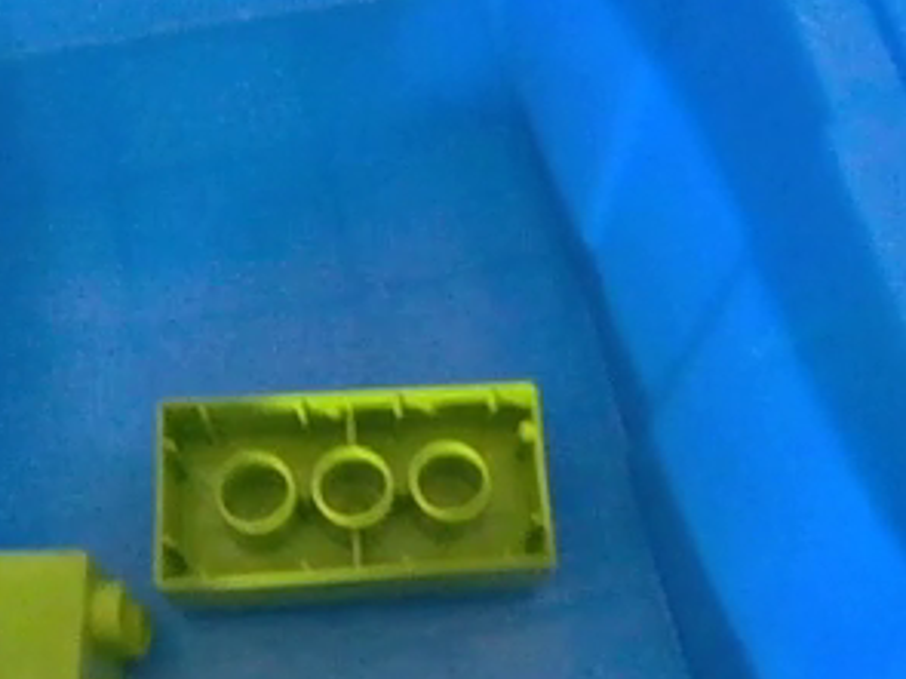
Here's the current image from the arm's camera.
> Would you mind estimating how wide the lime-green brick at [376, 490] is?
Looks like 3.3 cm.
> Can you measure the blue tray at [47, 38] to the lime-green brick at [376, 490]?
Best guess: 12.0 cm.
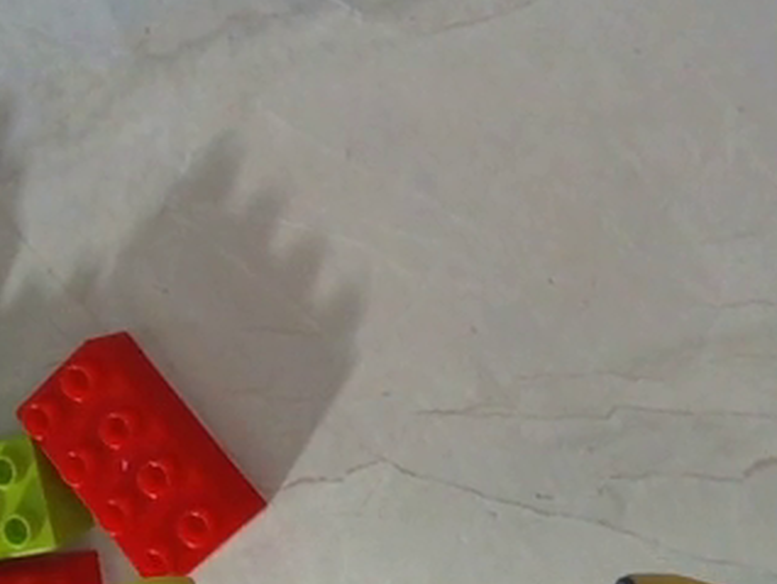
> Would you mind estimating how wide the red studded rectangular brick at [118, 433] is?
Looks like 3.6 cm.
